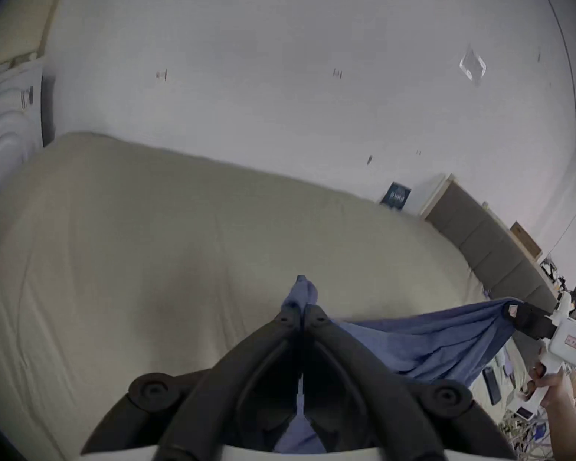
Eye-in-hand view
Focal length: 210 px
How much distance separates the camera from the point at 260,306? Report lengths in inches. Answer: 15.3 inches.
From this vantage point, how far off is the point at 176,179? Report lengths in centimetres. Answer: 58.6 centimetres.
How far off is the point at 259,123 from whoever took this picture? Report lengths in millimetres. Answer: 749 millimetres.
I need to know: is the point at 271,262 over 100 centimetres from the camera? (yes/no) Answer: No.
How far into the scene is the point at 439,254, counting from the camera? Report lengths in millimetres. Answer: 834 millimetres.
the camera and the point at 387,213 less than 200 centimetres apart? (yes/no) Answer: Yes.
